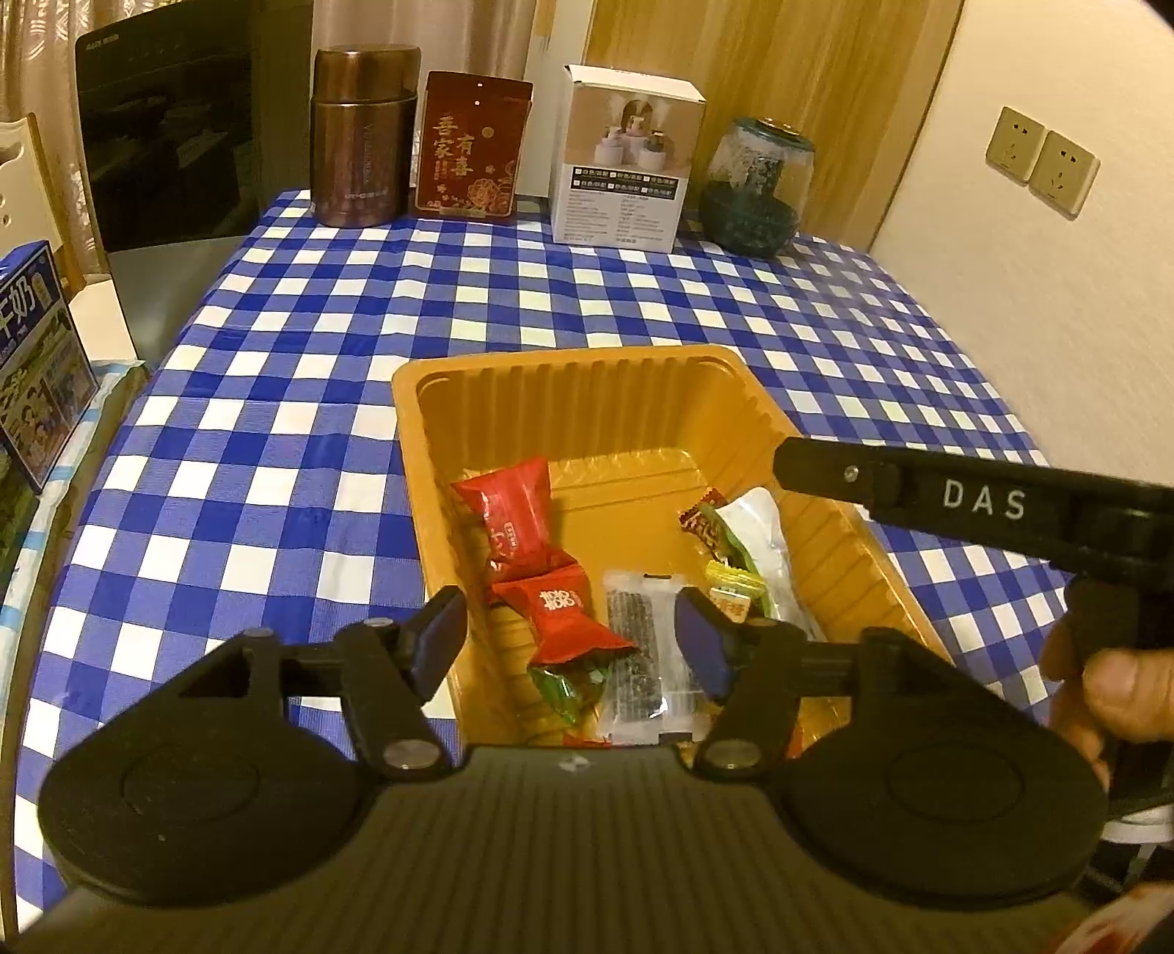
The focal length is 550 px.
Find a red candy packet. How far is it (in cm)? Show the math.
Position in the image: (511, 498)
Opposite edges: (498, 469), (532, 576)
Size in the image = √((532 − 498)² + (576 − 469)²) = 112 px
Real size ≈ 5.6 cm
Depth = focal length × real size ÷ size in the image = 550 × 5.6 ÷ 112 = 27.5 cm
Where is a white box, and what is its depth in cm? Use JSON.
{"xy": [625, 140], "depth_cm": 47.2}
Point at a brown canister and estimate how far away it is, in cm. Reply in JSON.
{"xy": [365, 87], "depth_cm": 41.4}
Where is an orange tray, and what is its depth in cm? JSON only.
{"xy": [633, 428], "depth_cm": 34.4}
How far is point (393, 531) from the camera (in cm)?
28.1
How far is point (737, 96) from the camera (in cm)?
55.6
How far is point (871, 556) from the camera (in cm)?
24.1
